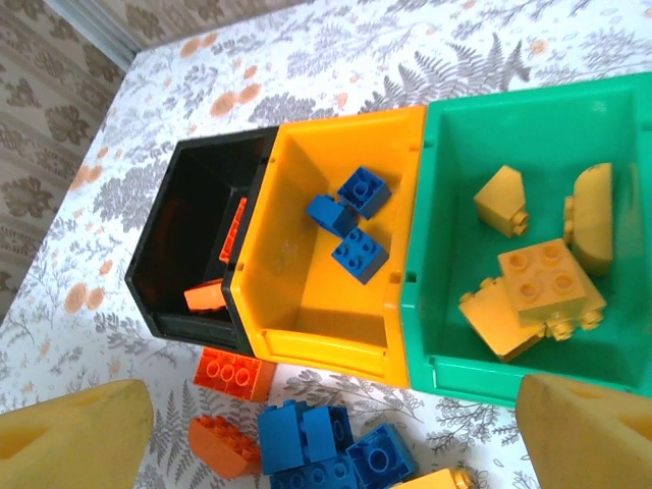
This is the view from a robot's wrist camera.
<question>If a hook dragged the yellow brick at (499,201) horizontally until it reached the nearer side edge of the picture, would it move left or right?
(1) right
(2) left</question>
<answer>1</answer>
<question>After applying np.flipud to the image, which would appear lower, the yellow brick at (499,201) or the orange brick at (242,377)?
(1) the yellow brick
(2) the orange brick</question>
<answer>1</answer>
<question>Would a rightward swipe starting at the orange brick at (242,377), as seen by the camera, head toward the yellow brick at (499,201)?
(1) no
(2) yes</question>
<answer>2</answer>
